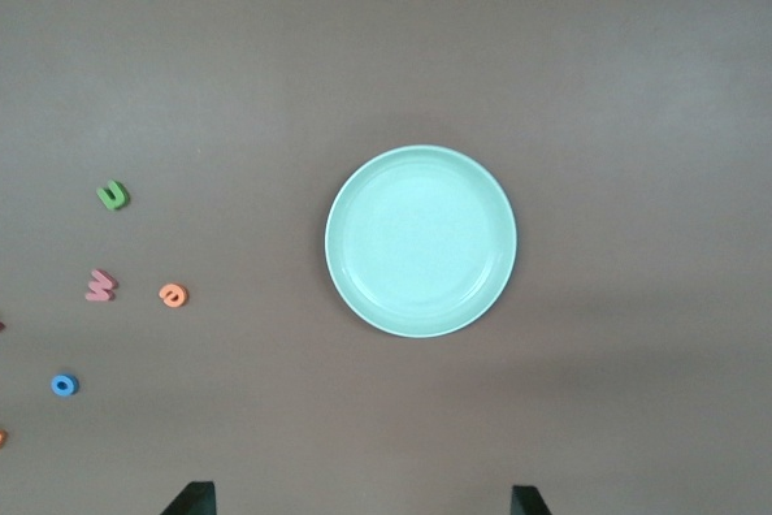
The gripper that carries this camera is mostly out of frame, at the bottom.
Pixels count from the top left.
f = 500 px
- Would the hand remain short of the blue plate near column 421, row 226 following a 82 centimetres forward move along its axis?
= nope
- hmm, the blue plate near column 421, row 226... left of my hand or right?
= right
